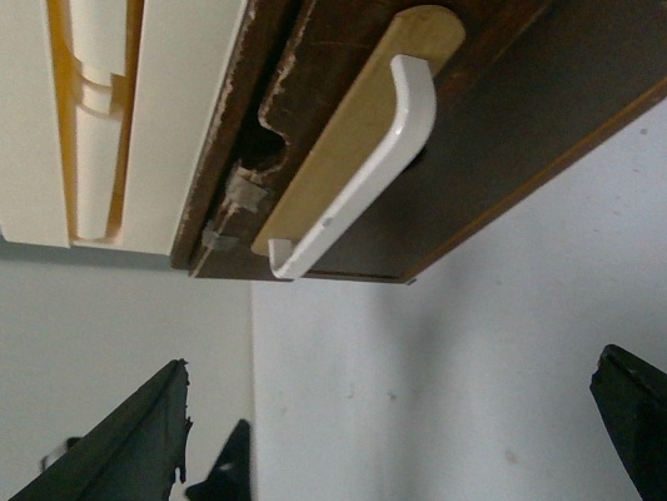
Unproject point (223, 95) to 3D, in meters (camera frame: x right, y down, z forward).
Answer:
(-0.048, -0.067, 0.215)

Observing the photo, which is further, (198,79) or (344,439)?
(344,439)

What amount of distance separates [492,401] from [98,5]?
327 mm

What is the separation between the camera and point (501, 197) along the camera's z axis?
0.33m

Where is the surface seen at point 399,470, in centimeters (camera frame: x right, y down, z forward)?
(6.0, 20.0, 45.3)

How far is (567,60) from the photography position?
213 mm

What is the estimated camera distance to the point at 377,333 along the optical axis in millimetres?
511

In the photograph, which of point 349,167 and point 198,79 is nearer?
point 198,79

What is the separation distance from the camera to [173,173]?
0.27m

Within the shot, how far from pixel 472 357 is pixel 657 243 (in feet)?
0.53

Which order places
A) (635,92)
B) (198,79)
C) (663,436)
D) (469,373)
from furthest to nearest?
(469,373)
(635,92)
(198,79)
(663,436)

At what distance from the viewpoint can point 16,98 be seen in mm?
208

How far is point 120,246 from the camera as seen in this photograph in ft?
1.12

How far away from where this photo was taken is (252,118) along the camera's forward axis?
228 mm

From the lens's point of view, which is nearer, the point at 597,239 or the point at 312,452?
the point at 597,239

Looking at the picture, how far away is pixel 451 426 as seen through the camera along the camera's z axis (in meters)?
0.39

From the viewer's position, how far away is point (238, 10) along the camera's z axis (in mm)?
183

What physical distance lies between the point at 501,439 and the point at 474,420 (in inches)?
1.13

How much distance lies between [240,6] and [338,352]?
459 millimetres

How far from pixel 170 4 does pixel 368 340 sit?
40.6 cm

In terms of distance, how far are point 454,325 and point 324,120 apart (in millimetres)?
236

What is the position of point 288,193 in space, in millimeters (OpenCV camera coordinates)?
(-24, -30, 265)

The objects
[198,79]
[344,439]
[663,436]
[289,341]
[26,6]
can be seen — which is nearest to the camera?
[663,436]
